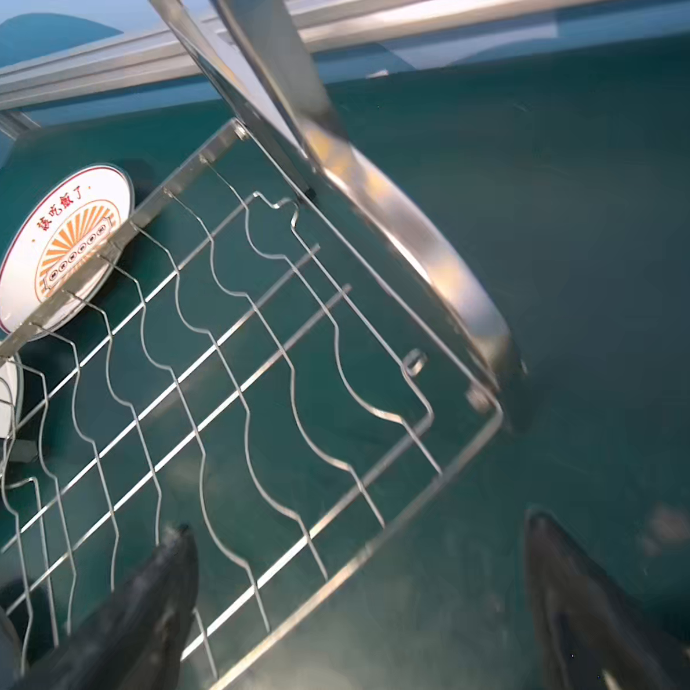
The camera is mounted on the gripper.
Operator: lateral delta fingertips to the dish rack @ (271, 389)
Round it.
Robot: Should be 0.05 m left.
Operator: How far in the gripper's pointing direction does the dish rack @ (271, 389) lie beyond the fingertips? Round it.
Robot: Estimated 0.16 m.
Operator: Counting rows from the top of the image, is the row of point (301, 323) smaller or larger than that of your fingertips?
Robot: The row number is smaller for point (301, 323).
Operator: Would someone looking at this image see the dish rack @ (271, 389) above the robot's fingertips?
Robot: Yes.
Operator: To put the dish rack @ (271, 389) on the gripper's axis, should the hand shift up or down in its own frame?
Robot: Move down.
